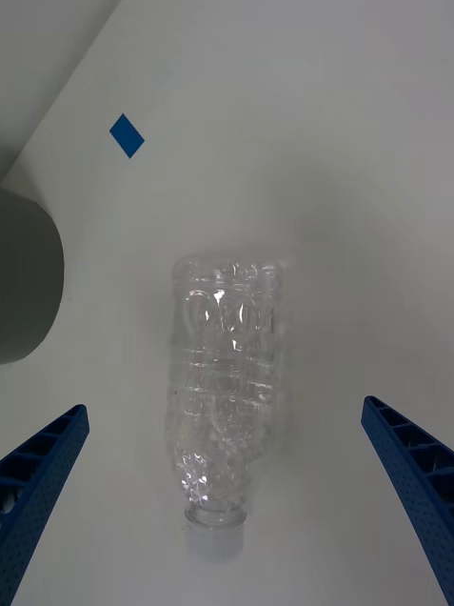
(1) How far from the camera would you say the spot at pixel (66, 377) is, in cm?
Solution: 30.7 centimeters
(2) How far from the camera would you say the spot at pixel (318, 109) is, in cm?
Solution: 23.1 centimeters
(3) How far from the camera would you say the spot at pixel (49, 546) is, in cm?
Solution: 29.9 centimeters
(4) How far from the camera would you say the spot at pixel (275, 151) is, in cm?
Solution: 24.1 centimeters
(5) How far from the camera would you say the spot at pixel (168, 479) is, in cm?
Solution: 25.4 centimeters
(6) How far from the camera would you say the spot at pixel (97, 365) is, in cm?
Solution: 29.2 centimeters
